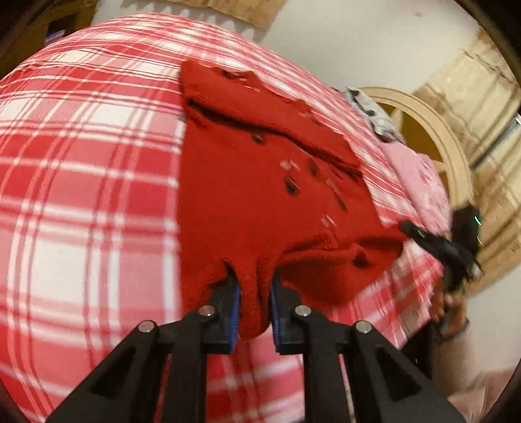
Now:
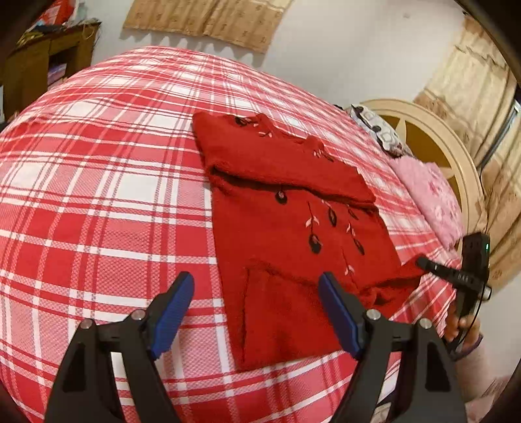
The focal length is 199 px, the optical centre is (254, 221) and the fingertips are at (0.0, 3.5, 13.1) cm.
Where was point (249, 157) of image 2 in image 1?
[230, 99]
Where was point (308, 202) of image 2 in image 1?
[288, 148]
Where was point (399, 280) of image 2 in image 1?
[383, 241]
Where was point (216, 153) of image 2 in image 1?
[196, 88]
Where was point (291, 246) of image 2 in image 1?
[265, 183]
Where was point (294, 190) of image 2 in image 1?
[274, 136]
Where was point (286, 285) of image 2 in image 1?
[254, 220]
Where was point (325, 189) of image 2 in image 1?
[308, 141]
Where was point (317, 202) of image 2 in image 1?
[299, 151]
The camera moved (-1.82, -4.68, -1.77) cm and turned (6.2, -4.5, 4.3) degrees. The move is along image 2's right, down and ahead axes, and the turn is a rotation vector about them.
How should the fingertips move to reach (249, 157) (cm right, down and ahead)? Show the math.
Same point in image 1: (230, 99)
Lens distortion: too large to triangulate
Depth ~ 25.9 cm
Right of the camera ~ -0.6 cm
Down from the camera ~ -8.7 cm
From the fingertips = (right, down, depth) - fingertips = (-0.6, -8.7, 25.9) - (0.0, 3.5, 13.1) = (-0.6, -12.2, 12.8) cm
Is that point where the fingertips would close? no
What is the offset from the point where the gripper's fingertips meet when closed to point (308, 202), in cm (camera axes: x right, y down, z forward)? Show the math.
Same point in image 1: (288, 148)
Lens distortion: too large to triangulate
Depth ~ 27.4 cm
Right of the camera ~ 7.6 cm
Down from the camera ~ -2.8 cm
From the fingertips = (right, down, depth) - fingertips = (7.6, -2.8, 27.4) - (0.0, 3.5, 13.1) = (7.6, -6.3, 14.3) cm
Is that point where the fingertips would close? no
